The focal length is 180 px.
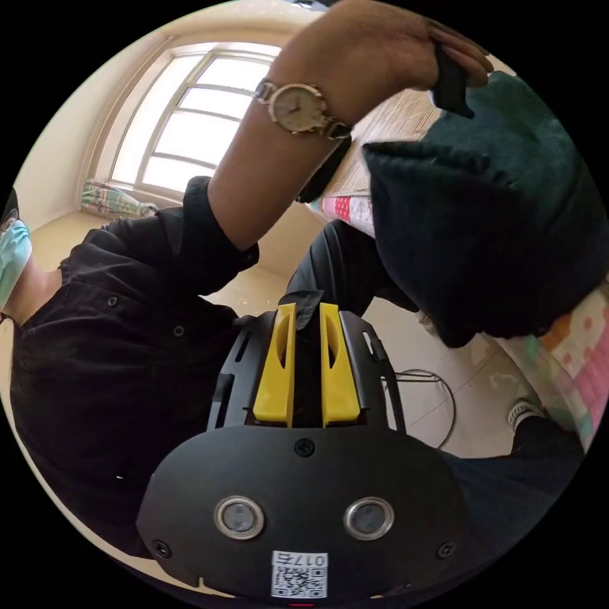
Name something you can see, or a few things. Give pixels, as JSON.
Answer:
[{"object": "watch", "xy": [299, 108]}, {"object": "black shirt", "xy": [114, 355]}, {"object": "pants", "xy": [488, 234]}]

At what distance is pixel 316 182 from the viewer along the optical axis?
0.512m
